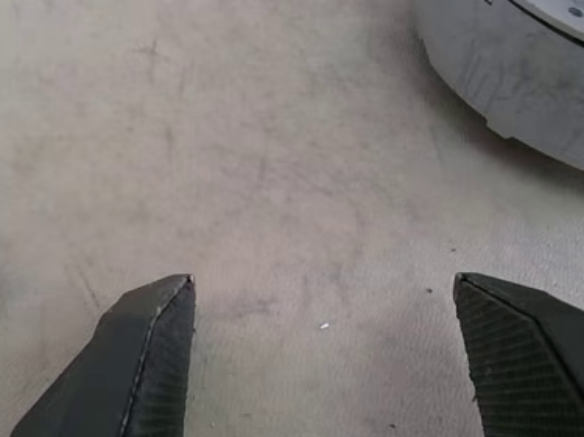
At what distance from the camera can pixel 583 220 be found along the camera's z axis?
11.7 cm

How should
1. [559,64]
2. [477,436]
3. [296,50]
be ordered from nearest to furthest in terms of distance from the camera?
[477,436] → [559,64] → [296,50]

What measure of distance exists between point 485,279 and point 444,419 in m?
0.038

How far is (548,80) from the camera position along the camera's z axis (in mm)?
109

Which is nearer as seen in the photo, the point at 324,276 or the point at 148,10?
the point at 324,276

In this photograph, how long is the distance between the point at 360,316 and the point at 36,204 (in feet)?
0.205

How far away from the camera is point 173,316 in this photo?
94mm

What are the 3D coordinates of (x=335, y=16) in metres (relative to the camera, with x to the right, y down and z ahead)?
(0.011, -0.050, 0.155)

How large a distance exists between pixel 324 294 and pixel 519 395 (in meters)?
0.034

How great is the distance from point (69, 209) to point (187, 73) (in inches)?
1.71

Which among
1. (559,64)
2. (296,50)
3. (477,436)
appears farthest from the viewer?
(296,50)

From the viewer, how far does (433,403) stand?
0.088 m

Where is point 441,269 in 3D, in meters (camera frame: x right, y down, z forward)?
(0.025, 0.009, 0.106)

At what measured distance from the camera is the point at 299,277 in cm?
10.7

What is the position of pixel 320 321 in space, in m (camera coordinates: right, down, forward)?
(0.005, 0.017, 0.101)

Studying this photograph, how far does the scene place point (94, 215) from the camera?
0.111 metres

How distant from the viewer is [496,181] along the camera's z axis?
0.123 metres

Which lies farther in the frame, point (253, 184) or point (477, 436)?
point (253, 184)

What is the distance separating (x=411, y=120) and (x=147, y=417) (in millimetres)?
89

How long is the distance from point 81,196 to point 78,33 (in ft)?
0.159

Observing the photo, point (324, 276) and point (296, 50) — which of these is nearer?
point (324, 276)

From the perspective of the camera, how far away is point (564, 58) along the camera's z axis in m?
0.105

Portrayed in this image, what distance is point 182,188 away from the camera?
118 mm
